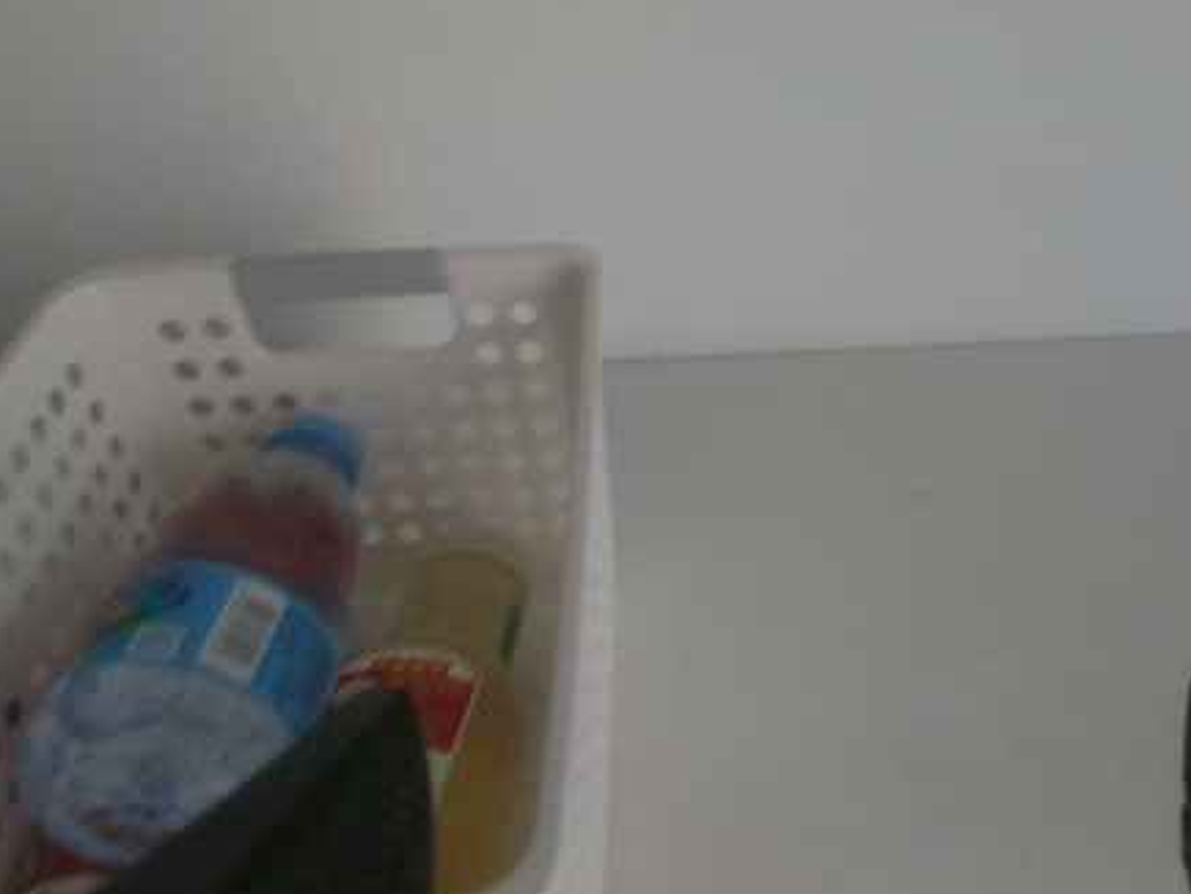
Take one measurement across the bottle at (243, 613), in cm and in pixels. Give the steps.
Real size ~ 15.7 cm
Edges: (85, 856), (357, 439)
Size in the image = sqrt((357 - 85)**2 + (856 - 439)**2) = 498 px
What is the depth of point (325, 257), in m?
0.431
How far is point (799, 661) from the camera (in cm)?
47.7
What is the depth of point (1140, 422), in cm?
59.1
